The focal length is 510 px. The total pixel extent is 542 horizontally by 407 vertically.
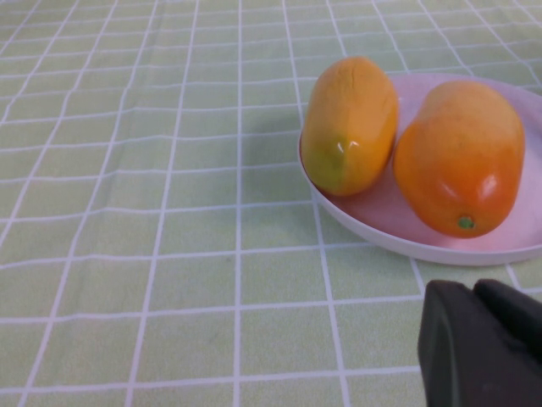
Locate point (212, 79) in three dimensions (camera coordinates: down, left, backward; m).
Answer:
(-0.119, 0.048, -0.452)

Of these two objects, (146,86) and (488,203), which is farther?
(146,86)

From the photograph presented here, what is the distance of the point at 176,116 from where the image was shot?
0.41 metres

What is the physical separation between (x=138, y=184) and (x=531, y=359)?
30.0 cm

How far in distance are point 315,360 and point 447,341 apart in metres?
0.16

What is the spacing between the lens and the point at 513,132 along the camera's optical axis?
0.27 m

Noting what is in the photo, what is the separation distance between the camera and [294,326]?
0.26 meters

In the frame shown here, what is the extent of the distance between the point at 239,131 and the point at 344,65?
103 millimetres

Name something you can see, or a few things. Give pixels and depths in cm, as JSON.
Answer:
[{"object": "pink plate", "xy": [381, 230], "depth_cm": 29.9}]

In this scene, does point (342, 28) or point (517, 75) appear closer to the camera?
point (517, 75)

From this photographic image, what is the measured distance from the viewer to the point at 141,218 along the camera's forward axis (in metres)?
0.32

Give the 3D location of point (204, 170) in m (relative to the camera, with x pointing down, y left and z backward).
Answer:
(-0.031, 0.044, -0.355)

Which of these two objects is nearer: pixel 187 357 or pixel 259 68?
pixel 187 357

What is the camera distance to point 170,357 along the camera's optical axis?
24.8 centimetres

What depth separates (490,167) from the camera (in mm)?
247

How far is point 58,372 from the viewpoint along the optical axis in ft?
0.81

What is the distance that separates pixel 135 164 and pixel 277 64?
175 millimetres

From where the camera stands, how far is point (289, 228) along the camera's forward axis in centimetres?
30.9
